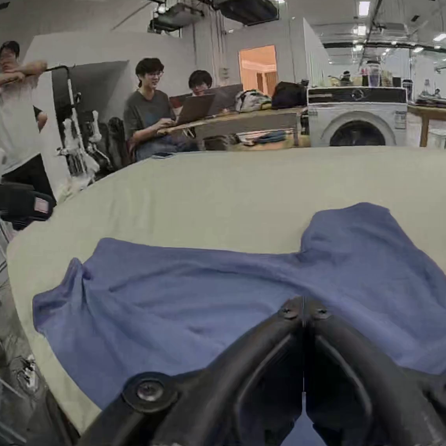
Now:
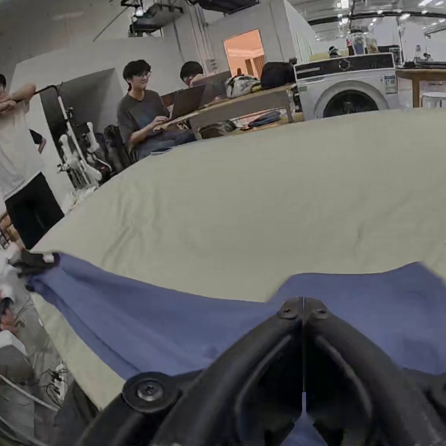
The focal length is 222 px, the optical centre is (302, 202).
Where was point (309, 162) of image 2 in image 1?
[316, 196]
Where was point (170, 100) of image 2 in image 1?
[178, 102]
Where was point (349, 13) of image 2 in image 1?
[364, 41]
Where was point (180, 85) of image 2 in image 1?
[189, 91]
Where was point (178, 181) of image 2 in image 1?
[177, 193]
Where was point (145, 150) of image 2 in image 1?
[146, 151]
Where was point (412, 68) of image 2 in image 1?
[424, 106]
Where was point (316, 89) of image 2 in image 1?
[327, 115]
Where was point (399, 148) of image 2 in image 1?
[408, 191]
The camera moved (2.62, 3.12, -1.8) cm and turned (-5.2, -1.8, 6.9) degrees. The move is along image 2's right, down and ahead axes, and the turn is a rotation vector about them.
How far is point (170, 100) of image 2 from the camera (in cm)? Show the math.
Same point in image 1: (178, 102)
Lens distortion: too large to triangulate
Estimated depth ≈ 441.9 cm
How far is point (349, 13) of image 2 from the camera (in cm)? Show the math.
Same point in image 1: (364, 41)
Lens distortion: too large to triangulate
Estimated depth ≈ 575.4 cm
